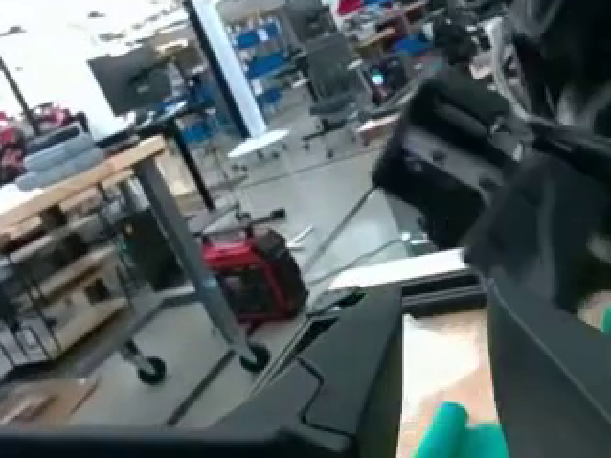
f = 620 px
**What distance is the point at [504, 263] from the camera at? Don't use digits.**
Twenty-two centimetres.

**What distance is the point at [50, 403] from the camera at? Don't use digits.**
Two hundred four centimetres.

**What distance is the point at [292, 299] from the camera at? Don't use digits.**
Two hundred ninety centimetres.

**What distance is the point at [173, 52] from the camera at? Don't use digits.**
Four hundred seventy-four centimetres.

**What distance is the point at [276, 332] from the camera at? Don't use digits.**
Two hundred eighty-three centimetres.

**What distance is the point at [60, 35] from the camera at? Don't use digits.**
Four hundred eighty-five centimetres.

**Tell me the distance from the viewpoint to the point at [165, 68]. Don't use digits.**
Four hundred seventy-one centimetres.

